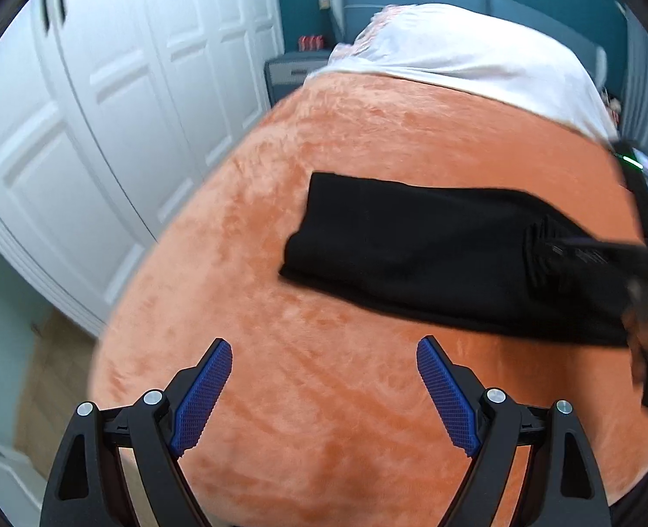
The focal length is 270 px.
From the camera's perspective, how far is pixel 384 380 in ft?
0.670

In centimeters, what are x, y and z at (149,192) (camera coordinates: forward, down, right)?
(85.0, -27.4, -66.6)

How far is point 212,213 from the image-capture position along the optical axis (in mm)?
350

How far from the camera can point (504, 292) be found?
0.234 metres

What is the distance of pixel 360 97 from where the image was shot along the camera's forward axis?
630 millimetres

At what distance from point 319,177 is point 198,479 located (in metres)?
0.351

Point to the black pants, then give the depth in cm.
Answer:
(410, 248), 27.4 cm

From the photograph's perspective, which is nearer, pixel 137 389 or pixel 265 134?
pixel 137 389

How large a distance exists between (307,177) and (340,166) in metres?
0.060

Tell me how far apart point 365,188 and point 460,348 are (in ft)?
0.711

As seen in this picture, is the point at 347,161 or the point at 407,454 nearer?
the point at 407,454

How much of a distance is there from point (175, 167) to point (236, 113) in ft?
1.781

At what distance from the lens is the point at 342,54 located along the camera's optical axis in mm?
1032

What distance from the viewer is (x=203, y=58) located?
874 millimetres

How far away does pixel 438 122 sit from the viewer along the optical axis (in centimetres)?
52.4

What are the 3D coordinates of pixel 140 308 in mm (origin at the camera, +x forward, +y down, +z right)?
(263, 52, -219)

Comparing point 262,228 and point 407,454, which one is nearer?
point 407,454

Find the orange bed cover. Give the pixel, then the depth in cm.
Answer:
(323, 391), 20.1 cm

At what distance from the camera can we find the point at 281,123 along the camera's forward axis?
0.530m

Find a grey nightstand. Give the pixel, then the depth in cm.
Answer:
(289, 74), 138.6 cm
